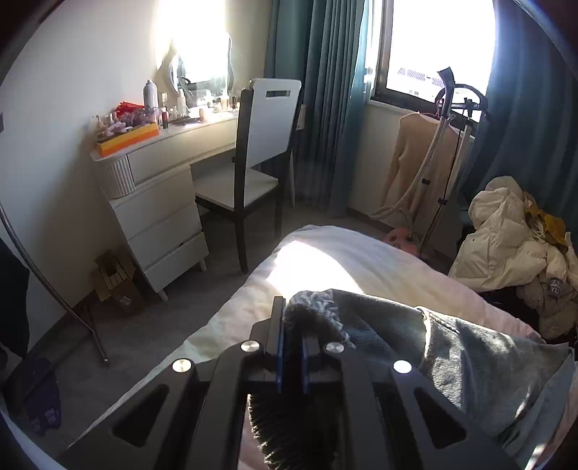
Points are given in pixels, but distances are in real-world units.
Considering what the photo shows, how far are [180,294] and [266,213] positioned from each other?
0.812 m

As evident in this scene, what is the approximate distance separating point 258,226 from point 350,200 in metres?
0.657

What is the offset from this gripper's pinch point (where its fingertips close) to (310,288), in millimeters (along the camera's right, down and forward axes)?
(32, 24, 171)

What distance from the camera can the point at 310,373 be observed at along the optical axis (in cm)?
7.1

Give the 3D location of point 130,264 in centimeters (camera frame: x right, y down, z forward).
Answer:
(-75.0, 8.4, 85.6)

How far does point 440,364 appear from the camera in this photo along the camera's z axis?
121 millimetres

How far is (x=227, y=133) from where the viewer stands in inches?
32.05

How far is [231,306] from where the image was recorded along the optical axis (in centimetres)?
31.4

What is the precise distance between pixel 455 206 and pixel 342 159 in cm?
73.6

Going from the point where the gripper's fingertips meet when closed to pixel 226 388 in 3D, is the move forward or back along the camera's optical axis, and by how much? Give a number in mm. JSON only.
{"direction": "back", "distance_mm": 73}

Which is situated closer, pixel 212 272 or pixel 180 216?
pixel 180 216

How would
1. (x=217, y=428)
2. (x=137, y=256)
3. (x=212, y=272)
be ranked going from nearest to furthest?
(x=217, y=428), (x=137, y=256), (x=212, y=272)

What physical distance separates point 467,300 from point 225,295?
3.163 feet

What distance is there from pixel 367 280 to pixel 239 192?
64.2cm

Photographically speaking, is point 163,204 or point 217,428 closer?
point 217,428

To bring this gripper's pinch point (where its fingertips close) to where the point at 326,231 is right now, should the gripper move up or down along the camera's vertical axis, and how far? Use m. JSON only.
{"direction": "up", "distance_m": 0.064}

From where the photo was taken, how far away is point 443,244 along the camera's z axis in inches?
43.89

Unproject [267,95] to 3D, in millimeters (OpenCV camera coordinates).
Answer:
(-68, -509, 620)

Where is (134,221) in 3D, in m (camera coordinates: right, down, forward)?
(-0.545, -0.088, 0.649)

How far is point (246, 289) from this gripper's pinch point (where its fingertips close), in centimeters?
21.7

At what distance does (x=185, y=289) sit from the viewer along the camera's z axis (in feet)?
3.311

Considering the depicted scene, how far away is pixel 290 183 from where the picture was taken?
1.491m

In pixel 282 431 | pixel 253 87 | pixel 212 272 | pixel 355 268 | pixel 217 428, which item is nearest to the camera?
pixel 217 428

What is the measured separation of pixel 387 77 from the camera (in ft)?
3.200

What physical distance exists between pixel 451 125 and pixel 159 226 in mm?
1495

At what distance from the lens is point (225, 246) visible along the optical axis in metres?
1.257

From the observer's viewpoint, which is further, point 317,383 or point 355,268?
point 355,268
